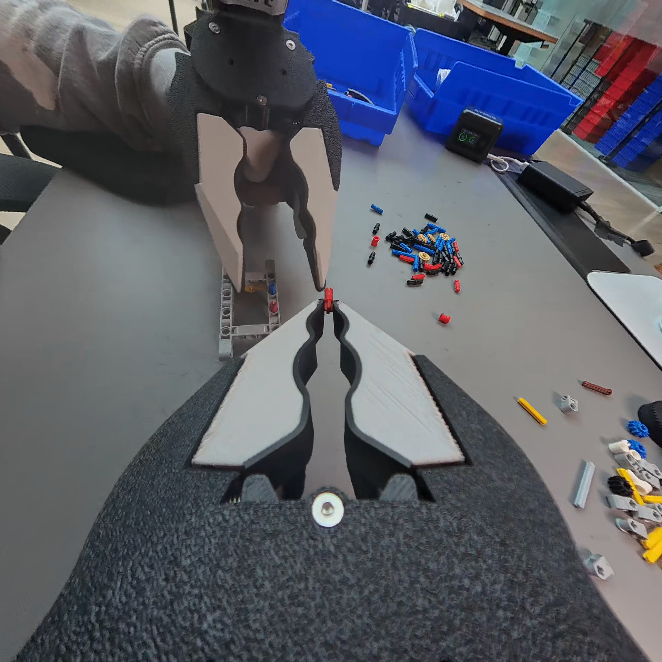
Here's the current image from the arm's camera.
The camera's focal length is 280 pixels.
[INFO] closer to viewer the spot at (105,238) vs the spot at (655,145): the spot at (105,238)
[INFO] closer to viewer the spot at (42,164) vs the spot at (603,3): the spot at (42,164)
[INFO] nearest to cam (the spot at (37,202)|the spot at (605,546)): the spot at (605,546)
[INFO] range to the spot at (81,409): 15.3 cm
